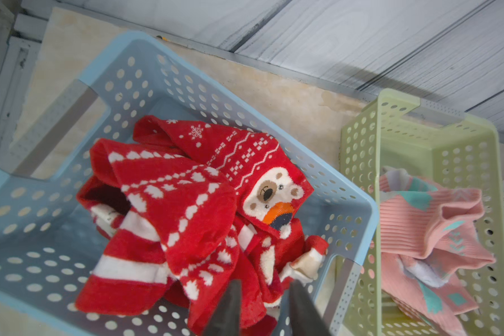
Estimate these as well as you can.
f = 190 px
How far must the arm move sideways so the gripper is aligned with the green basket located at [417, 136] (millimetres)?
right: 252 millimetres
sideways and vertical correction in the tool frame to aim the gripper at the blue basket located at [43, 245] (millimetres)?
left: 204 millimetres, down: 46 millimetres
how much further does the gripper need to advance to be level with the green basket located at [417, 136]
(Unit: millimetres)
around 236 millimetres
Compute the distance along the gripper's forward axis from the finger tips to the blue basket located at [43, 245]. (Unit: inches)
around 2.8 inches
